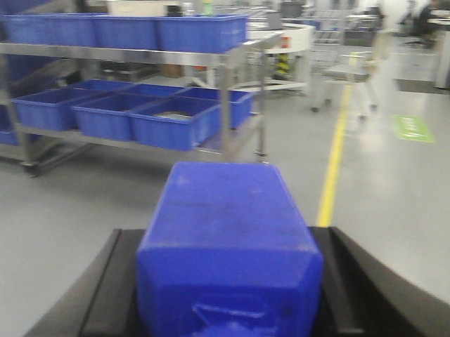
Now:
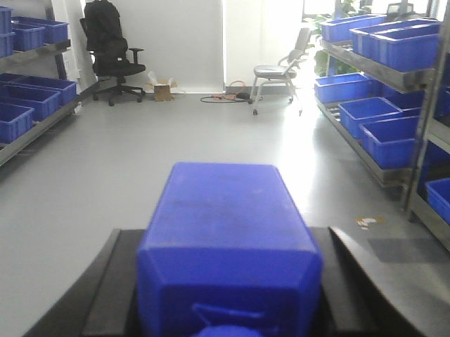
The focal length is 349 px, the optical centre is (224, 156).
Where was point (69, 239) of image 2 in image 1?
[70, 236]
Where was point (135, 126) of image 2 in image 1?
hidden
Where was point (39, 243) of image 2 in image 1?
[41, 241]
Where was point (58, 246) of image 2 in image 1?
[60, 243]
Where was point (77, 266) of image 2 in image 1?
[79, 263]
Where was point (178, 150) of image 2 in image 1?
hidden
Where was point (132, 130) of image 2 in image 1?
hidden
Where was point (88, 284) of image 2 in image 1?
on the gripper
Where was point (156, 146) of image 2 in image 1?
hidden
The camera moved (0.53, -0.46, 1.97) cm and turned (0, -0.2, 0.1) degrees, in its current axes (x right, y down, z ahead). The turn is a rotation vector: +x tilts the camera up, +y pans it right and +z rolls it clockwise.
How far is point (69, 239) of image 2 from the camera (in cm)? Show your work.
Match in image 1: (70, 236)
Lens distortion: small
With the camera's turn undone = (70, 236) rotated by (0, 0.2, -0.1) degrees = (72, 236)
Shift in x = 72 - 69 = 3 px, too small to triangulate
Estimated depth ≈ 176.5 cm
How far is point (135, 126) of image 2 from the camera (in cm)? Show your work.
Match in image 1: hidden, so can't triangulate
Estimated depth ≈ 332.8 cm
